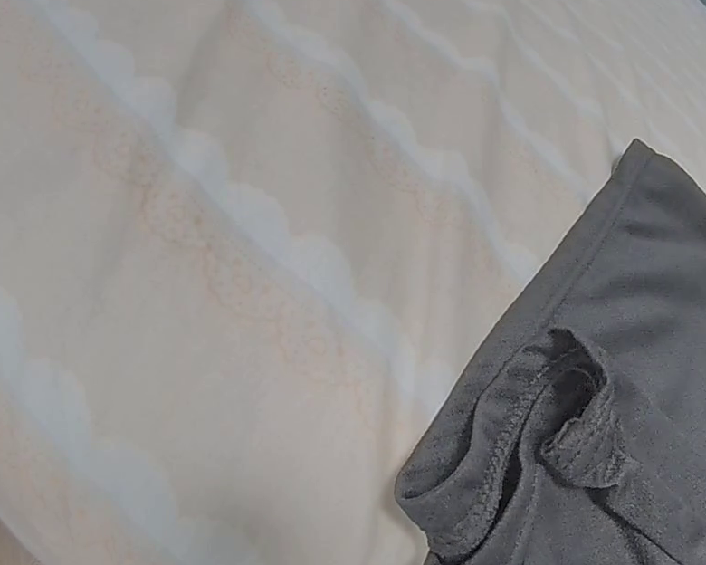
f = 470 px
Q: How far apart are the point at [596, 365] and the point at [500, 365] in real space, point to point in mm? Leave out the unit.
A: 35
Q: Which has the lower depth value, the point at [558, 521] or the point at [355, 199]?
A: point at [558, 521]
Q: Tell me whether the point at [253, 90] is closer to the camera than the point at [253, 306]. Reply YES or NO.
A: NO
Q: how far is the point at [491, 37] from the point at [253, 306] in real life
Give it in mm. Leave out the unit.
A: 234
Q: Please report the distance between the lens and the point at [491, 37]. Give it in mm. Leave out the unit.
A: 274
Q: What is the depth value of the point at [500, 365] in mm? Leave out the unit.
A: 146
